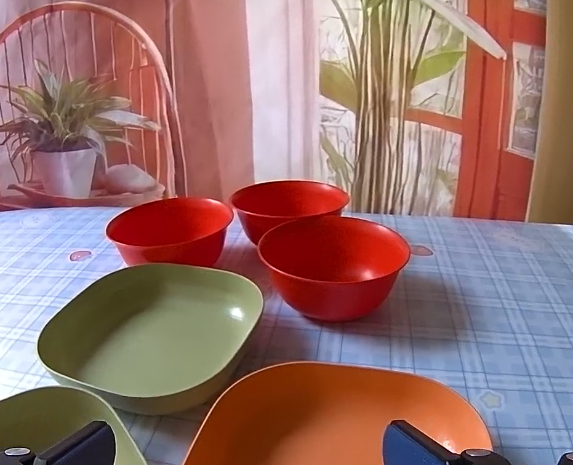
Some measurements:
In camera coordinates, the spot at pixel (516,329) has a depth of 0.340 m.
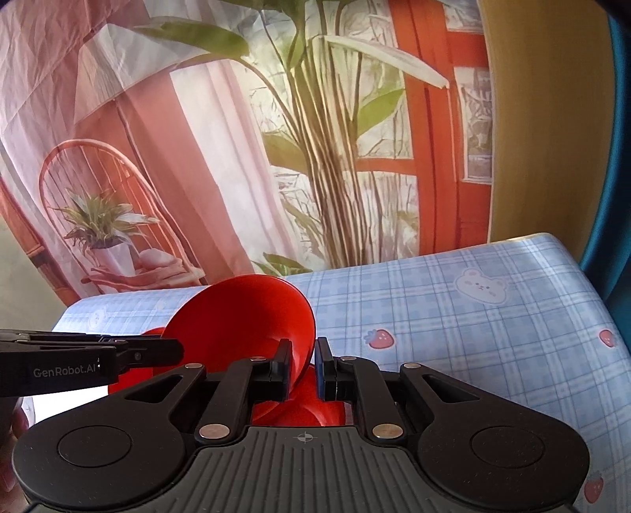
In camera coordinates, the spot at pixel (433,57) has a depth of 0.239 m.
